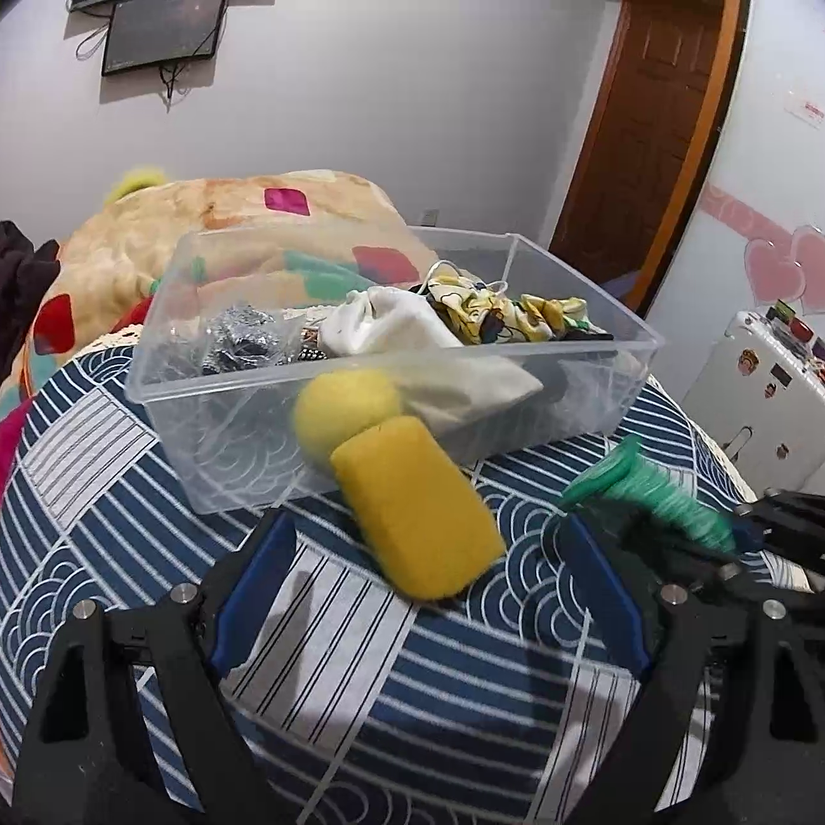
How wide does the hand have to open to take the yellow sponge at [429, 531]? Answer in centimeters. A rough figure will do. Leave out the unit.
4
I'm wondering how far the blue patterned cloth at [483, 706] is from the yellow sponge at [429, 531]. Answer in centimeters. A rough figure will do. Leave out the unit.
7
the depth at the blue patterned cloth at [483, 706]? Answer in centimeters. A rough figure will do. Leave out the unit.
11
